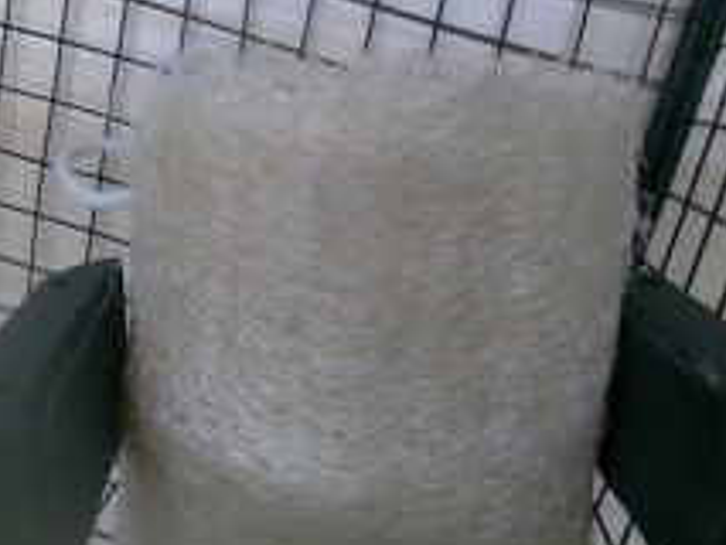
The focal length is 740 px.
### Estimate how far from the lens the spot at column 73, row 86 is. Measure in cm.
15.4 cm

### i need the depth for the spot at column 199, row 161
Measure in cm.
7.3 cm

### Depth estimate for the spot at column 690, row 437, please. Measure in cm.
7.9 cm

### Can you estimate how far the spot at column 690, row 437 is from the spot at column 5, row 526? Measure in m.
0.068 m

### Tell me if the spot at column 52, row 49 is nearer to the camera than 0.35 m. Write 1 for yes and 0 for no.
1

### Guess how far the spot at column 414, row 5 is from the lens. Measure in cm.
14.5 cm

